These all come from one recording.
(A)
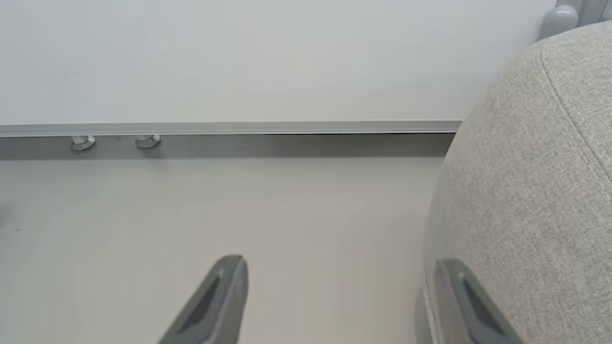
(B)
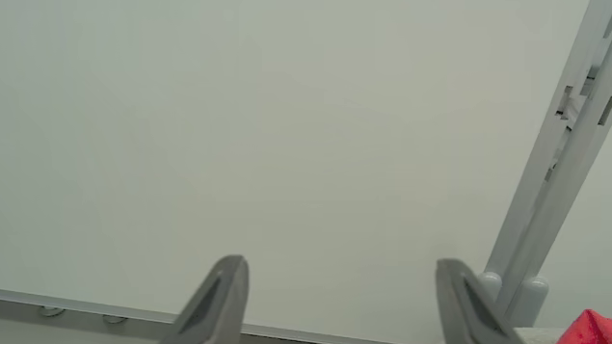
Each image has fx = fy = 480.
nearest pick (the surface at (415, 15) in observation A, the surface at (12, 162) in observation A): surface at (415, 15) in observation A
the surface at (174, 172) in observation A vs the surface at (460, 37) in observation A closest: surface at (460, 37) in observation A
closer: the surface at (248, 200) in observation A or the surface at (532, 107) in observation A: surface at (532, 107) in observation A
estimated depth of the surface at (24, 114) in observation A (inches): 26.9
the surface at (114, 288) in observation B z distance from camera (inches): 27.3
